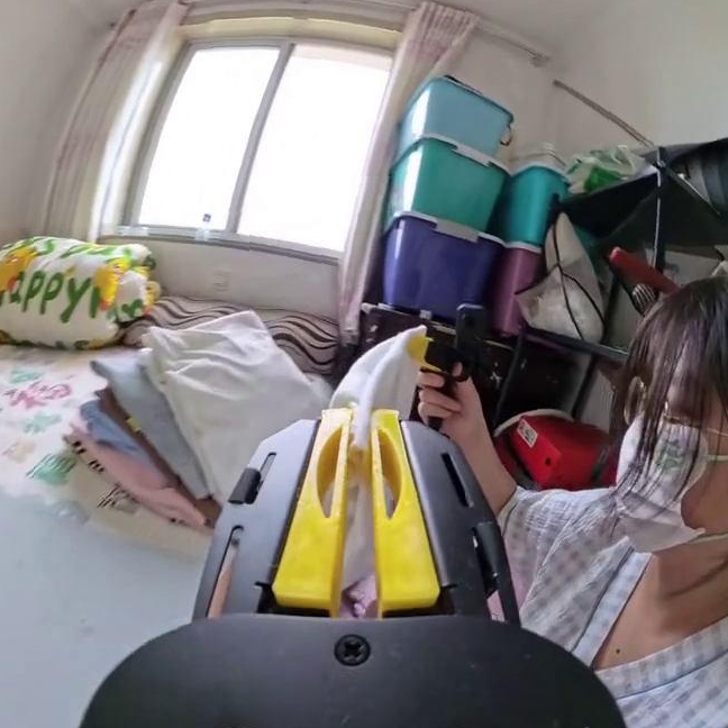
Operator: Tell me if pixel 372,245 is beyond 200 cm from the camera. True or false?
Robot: False
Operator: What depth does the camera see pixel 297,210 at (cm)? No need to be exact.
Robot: The z-distance from the camera to pixel 297,210 is 180 cm.
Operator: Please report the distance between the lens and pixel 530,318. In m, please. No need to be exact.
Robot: The estimated depth of pixel 530,318 from the camera is 1.08 m.
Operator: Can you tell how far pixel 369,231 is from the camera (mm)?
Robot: Measured from the camera, pixel 369,231 is 1511 mm away.
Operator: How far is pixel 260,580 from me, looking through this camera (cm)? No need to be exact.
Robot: The estimated depth of pixel 260,580 from the camera is 6 cm.
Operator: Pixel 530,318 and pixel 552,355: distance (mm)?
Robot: Taking depth into account, pixel 530,318 and pixel 552,355 are 270 mm apart.
